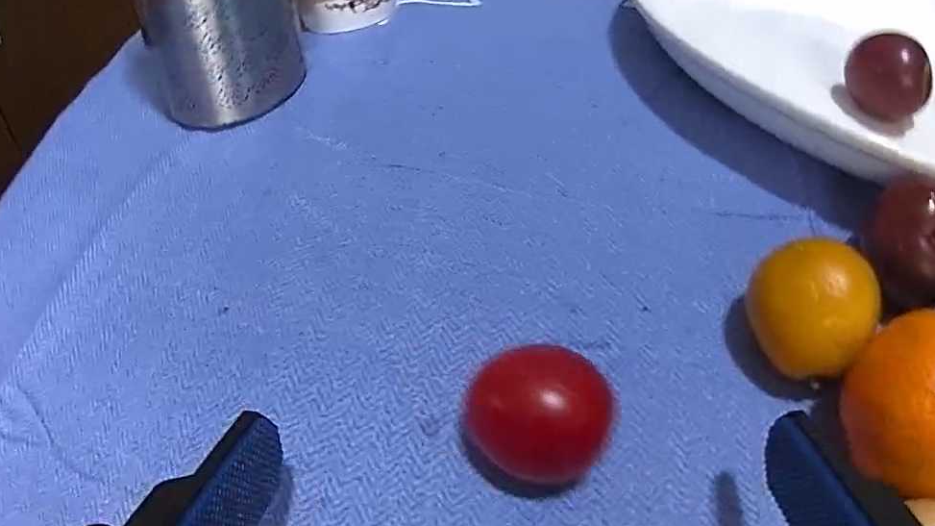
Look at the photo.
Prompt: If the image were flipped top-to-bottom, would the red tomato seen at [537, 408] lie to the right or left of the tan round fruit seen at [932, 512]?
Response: left

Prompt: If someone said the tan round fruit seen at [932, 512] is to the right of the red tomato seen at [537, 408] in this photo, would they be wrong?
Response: no

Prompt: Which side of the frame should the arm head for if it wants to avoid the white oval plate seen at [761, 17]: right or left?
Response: left

